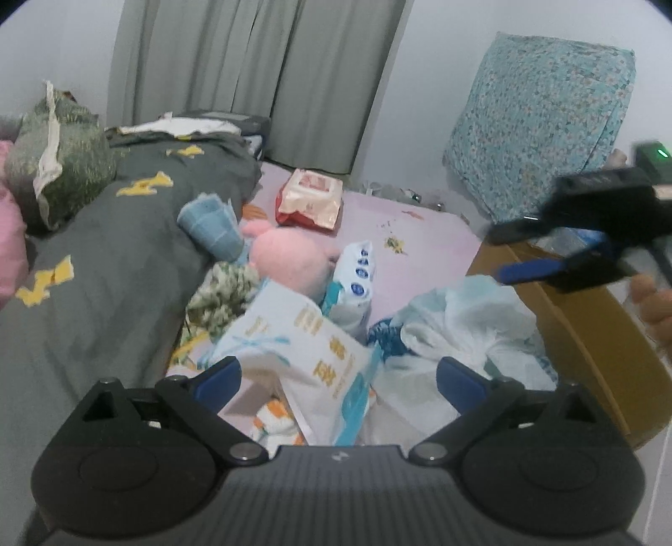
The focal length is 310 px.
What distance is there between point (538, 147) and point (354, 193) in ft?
3.721

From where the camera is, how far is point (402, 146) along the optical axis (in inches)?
82.35

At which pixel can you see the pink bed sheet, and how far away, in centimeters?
(424, 240), 64.3 centimeters

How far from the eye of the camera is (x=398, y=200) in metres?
2.016

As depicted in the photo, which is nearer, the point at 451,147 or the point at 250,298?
the point at 250,298

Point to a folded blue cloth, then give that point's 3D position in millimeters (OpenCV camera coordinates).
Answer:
(210, 227), at (-147, -66, 336)

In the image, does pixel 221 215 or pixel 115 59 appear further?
pixel 115 59

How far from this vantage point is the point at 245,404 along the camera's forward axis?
0.247 m

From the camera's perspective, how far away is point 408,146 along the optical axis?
2.082 meters

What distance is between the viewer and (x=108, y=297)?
8.64 inches

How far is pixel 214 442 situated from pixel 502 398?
0.256 feet

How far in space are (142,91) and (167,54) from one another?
0.385m

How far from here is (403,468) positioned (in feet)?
0.169

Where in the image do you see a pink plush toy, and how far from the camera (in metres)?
[290,261], 0.316 metres

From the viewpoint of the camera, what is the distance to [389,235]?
24.18 inches

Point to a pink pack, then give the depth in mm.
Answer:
(311, 202), 532 mm

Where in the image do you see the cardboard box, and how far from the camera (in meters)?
(580, 328), 0.494 meters

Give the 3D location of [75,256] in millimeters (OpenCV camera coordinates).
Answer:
(-264, -28, 231)

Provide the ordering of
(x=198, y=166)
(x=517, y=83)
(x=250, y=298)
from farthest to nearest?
(x=517, y=83)
(x=198, y=166)
(x=250, y=298)

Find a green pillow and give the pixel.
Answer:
[55,151]

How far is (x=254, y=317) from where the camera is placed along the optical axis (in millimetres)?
214

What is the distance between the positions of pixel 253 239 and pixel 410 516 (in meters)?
0.324

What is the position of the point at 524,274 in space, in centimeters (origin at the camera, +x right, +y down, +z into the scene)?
(16.2, -0.9, 23.9)
